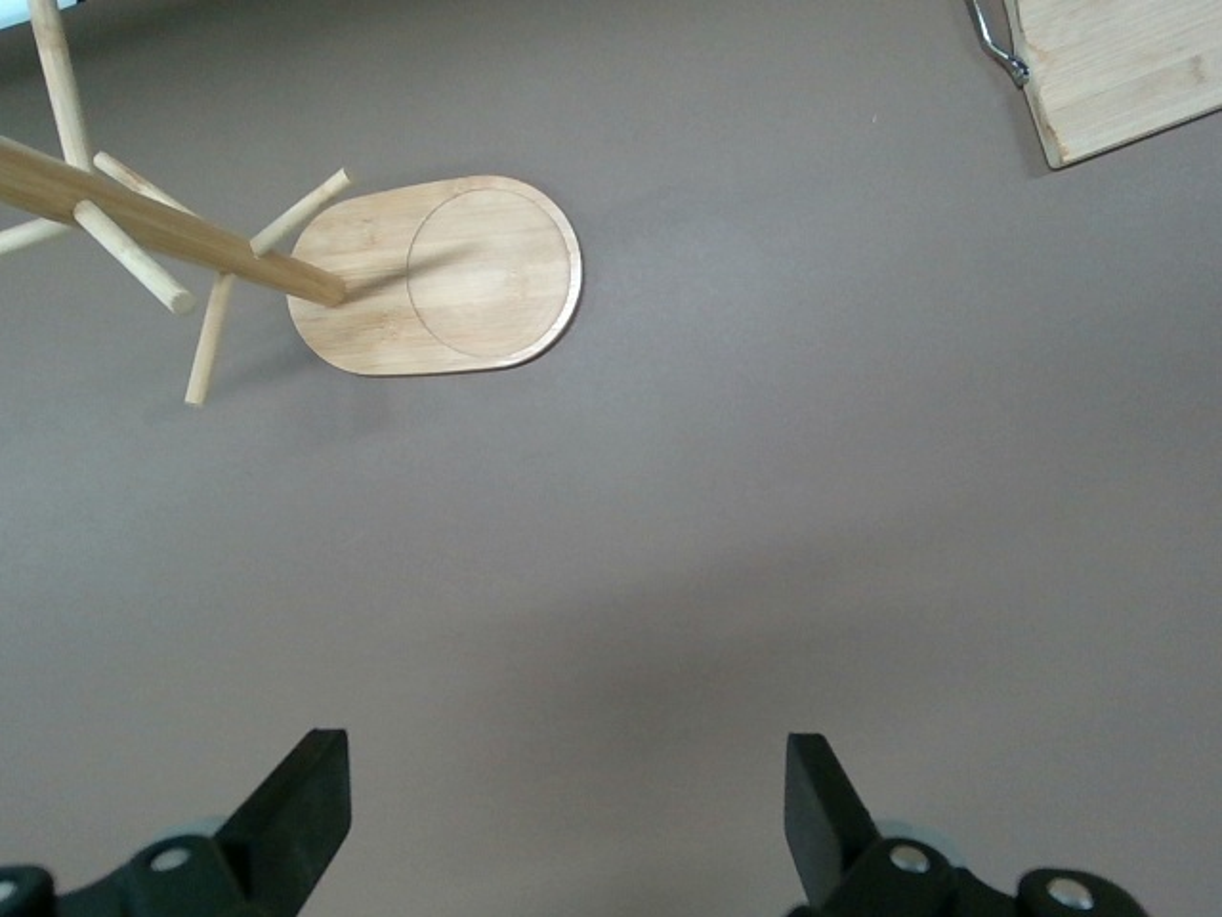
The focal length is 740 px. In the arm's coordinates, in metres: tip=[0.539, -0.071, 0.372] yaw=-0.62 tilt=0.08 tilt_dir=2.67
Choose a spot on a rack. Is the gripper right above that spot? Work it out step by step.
Rack: at (287, 270)
Where the gripper would land: (645, 500)
Offset right in the picture ≈ -0.214 m
Offset up in the picture ≈ 0.158 m
Picture right, in the arm's axes = (cos(yaw), sin(yaw)) = (cos(-0.62), sin(-0.62)) = (0.814, -0.581)
Picture up, in the arm's axes = (-sin(yaw), cos(yaw)) = (0.581, 0.814)
Move = offset right × picture right + offset up × picture up = -0.214 × (0.814, -0.581) + 0.158 × (0.581, 0.814) = (-0.082, 0.253) m
Target = tip + move = (0.539, -0.071) + (-0.082, 0.253) = (0.457, 0.182) m
Length of the move = √((-0.082)² + 0.253²) = 0.266 m
Lined up (within 0.02 m)? 0.266 ≥ 0.02, so no
